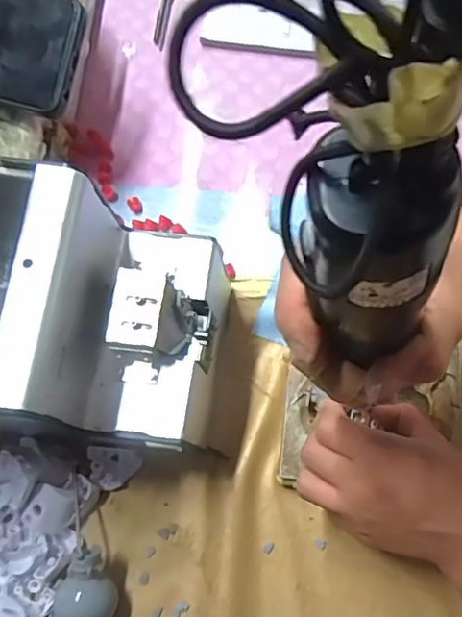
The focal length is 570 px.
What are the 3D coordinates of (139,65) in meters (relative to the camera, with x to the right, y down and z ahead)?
(-0.067, -0.195, 0.528)

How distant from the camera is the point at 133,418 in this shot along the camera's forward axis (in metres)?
0.330

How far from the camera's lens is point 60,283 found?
29.8 centimetres

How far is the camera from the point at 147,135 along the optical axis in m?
0.494

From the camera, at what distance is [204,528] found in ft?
1.229

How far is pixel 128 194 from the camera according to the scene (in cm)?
47.6

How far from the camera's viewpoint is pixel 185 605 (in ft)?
1.178

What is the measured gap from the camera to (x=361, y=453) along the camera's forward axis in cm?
29.4

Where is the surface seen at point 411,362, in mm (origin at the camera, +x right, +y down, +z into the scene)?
(69, 22, 203)

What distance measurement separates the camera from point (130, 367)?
1.116 feet

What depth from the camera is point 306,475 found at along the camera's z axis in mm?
315

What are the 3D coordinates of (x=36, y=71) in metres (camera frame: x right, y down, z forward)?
(-0.118, -0.148, 0.423)
